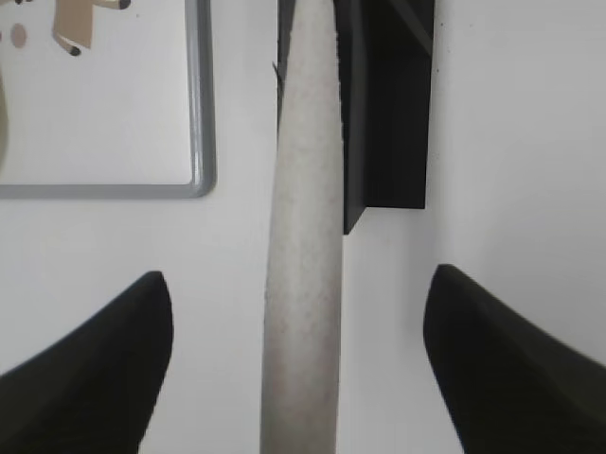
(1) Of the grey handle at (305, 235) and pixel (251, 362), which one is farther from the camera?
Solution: pixel (251, 362)
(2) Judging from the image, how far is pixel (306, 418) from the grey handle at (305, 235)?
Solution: 4.4 centimeters
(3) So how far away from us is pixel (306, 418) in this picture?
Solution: 11.2 centimeters
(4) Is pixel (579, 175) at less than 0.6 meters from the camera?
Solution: yes
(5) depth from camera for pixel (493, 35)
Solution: 22.5 centimeters
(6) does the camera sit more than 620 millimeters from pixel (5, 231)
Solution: no
